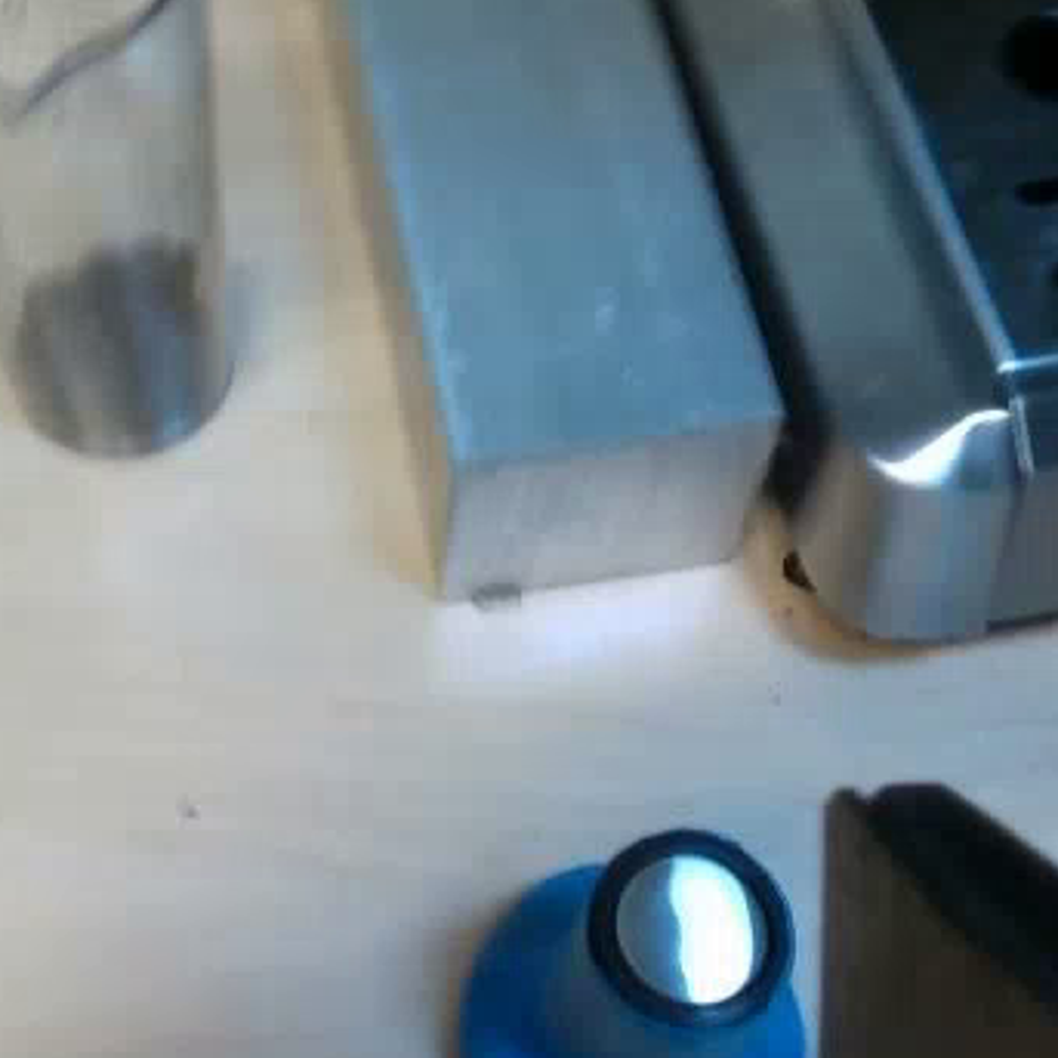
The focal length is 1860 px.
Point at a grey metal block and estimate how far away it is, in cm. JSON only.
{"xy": [538, 208], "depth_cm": 29.3}
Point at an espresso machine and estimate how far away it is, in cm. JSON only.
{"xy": [1013, 208], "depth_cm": 28.0}
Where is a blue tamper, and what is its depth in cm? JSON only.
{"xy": [633, 1028], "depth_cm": 22.1}
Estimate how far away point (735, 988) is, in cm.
21.7
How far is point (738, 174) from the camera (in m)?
0.295
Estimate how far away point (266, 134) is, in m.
0.365
